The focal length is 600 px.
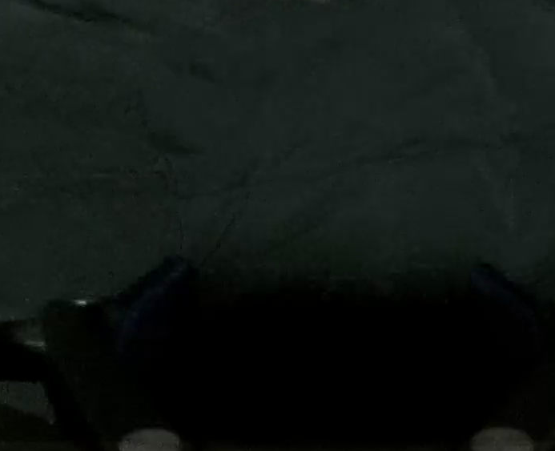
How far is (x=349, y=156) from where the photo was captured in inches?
6.11

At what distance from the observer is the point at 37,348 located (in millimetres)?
86

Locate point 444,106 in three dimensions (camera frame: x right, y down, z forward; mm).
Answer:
(49, -35, 167)

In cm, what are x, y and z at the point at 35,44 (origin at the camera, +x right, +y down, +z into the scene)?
(-8.7, -6.1, 18.9)

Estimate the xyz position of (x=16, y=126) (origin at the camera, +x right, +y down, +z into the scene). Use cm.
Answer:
(-8.4, -2.9, 17.3)

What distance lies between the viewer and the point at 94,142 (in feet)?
0.544

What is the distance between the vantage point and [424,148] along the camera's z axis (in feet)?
0.518

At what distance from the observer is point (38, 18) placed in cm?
19.8

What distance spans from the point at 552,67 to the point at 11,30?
0.197 m

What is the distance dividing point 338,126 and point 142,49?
0.076 m

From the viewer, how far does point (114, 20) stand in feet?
0.661

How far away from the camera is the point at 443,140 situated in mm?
160

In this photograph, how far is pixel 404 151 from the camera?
0.157 m

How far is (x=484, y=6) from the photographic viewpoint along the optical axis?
0.671 ft

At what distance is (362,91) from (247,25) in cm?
5.5
